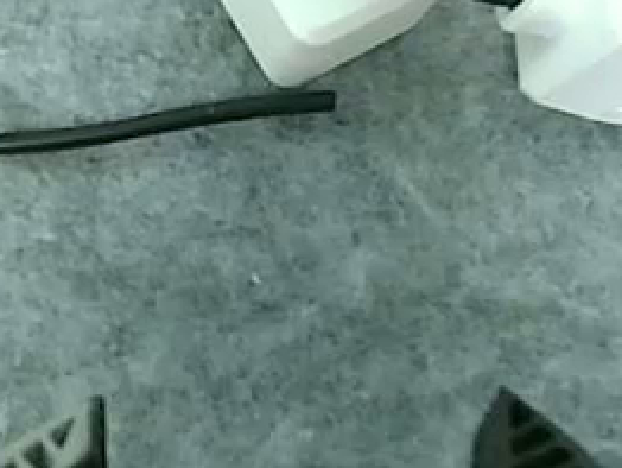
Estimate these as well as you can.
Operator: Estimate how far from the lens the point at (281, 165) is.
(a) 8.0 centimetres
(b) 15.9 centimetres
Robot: (b)
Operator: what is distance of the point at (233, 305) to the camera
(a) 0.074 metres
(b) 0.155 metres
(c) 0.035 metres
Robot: (b)
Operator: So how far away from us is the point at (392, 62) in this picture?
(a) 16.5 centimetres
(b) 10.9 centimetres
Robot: (a)
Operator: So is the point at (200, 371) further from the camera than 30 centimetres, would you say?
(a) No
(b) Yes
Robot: (a)
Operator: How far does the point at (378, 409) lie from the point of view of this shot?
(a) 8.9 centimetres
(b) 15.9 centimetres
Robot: (b)
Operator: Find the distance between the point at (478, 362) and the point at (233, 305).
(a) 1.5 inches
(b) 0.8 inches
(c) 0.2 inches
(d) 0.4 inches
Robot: (a)
